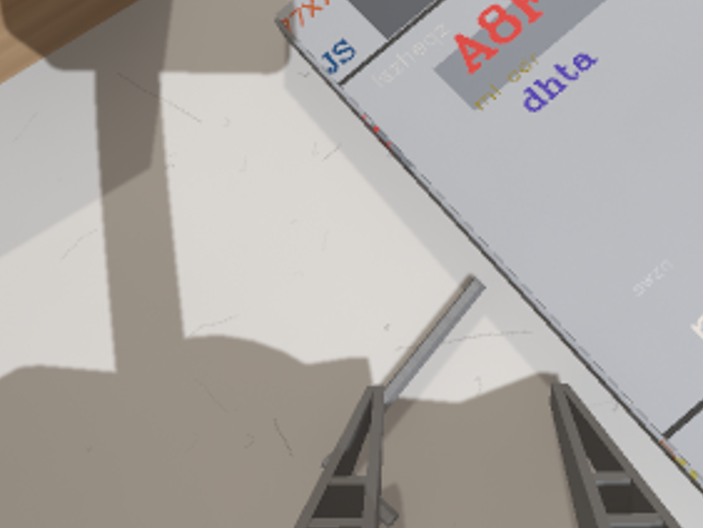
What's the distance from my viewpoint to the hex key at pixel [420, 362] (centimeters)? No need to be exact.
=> 16 centimeters
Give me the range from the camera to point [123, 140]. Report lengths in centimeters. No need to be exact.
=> 21 centimeters
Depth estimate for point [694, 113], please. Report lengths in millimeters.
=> 156 millimeters
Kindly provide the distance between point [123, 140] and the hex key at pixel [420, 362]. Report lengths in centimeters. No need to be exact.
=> 10 centimeters
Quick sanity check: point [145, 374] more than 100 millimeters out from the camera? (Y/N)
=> Y
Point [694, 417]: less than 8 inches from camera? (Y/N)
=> Y
